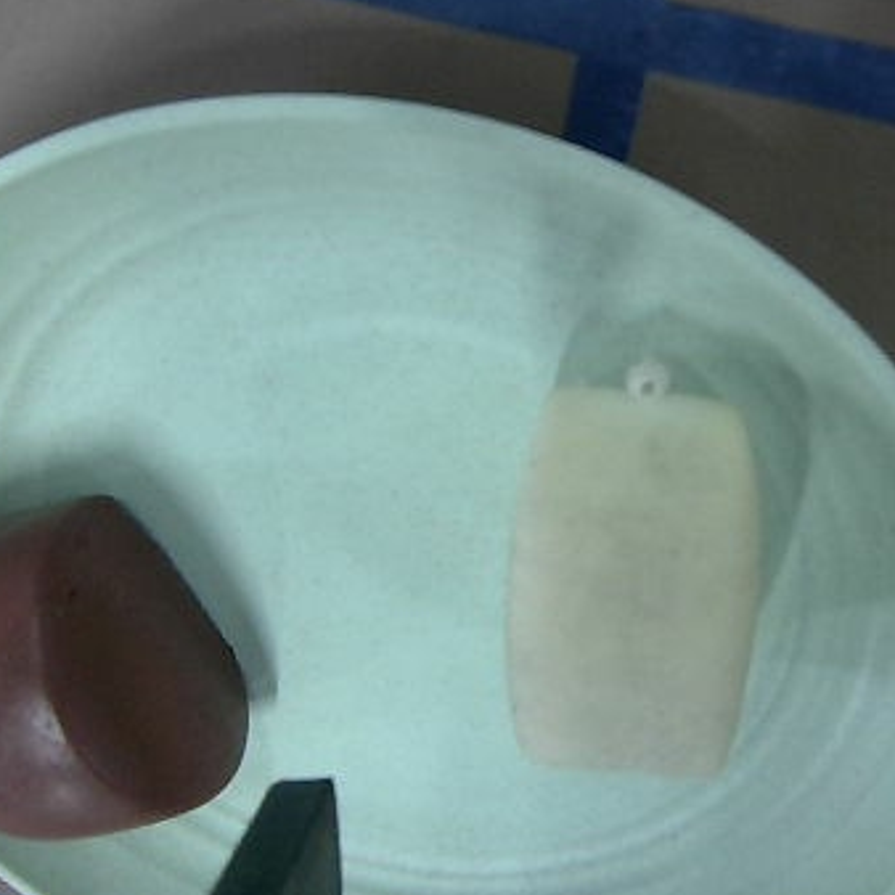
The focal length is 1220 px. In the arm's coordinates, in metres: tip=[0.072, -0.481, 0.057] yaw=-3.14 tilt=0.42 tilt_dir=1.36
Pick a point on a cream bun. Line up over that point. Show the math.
Cream bun: pixel (639, 575)
Spot straight below the gripper: (706, 703)
Offset right in the image ≈ -0.010 m
Offset up in the image ≈ 0.019 m
Image right, in the arm's axes = (cos(yaw), sin(yaw)) = (cos(-3.14), sin(-3.14)) = (-1.000, -0.002)
Image up, in the arm's axes = (-sin(yaw), cos(yaw)) = (0.002, -1.000)
Move = offset right * image right + offset up * image up = -0.010 * (-1.000, -0.002) + 0.019 * (0.002, -1.000) = (0.010, -0.019) m
Target = tip + move = (0.072, -0.481) + (0.010, -0.019) = (0.082, -0.500) m
Length of the move = sqrt(0.010^2 + (-0.019)^2) = 0.021 m
Lined up to begin with (within 0.02 m)? 0.021 >= 0.02, so no
